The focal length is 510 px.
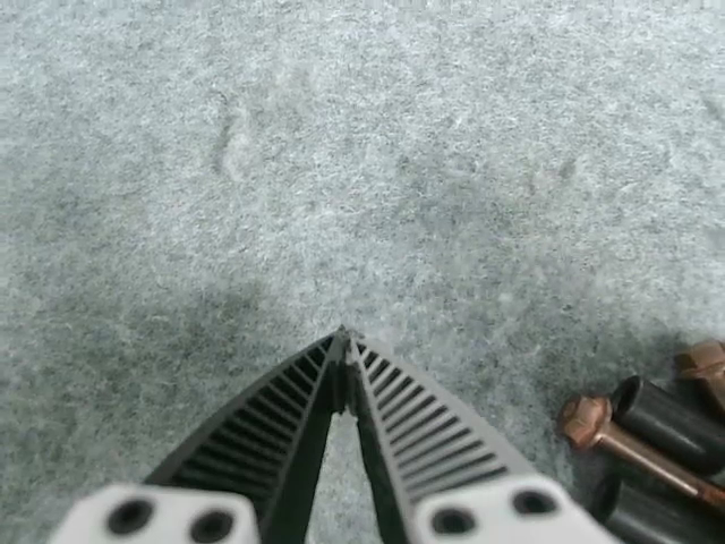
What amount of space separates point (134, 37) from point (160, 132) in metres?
0.058

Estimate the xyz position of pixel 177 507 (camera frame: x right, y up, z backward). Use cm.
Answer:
(-2.6, -3.3, -7.2)

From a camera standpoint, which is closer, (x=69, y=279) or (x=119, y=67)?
(x=69, y=279)

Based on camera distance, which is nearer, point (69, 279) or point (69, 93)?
point (69, 279)

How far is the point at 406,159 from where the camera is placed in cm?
21.6

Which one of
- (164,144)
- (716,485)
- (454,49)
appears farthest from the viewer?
(454,49)

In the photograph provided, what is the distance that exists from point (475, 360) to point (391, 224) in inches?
2.43

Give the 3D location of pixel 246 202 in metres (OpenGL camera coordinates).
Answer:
(-0.047, 0.028, -0.206)

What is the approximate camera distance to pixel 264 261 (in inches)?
7.70

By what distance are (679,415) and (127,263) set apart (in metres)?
0.199

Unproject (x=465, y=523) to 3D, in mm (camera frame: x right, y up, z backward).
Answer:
(14, -35, -71)

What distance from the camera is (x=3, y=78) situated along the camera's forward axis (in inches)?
9.03

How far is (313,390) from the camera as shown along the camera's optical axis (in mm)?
110

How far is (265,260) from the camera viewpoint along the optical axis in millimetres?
196

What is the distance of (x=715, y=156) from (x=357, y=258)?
16.2cm

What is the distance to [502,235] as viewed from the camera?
203 millimetres

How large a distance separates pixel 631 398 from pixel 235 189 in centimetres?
16.3

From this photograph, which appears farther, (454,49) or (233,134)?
(454,49)

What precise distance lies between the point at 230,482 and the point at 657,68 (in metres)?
0.257

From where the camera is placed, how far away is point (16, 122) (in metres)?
0.220

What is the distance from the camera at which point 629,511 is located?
0.503 feet

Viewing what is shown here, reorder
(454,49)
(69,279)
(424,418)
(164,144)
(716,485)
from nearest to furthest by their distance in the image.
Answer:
(424,418)
(716,485)
(69,279)
(164,144)
(454,49)

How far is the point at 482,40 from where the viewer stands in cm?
24.4
